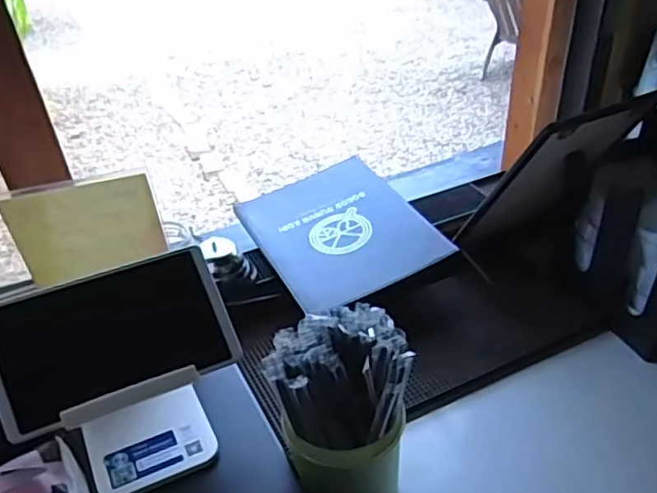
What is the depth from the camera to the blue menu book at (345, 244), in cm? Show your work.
Opposite edges: (234, 206), (457, 250)
True size parallel to the image plane ~ 34.2 cm
Size in the image = sqrt((457 - 234)**2 + (250 - 206)**2) = 227 px
Focal length ~ 620 px
Depth = focal length * true size / size in the image = 620 * 34.2 / 227 = 93.4 cm
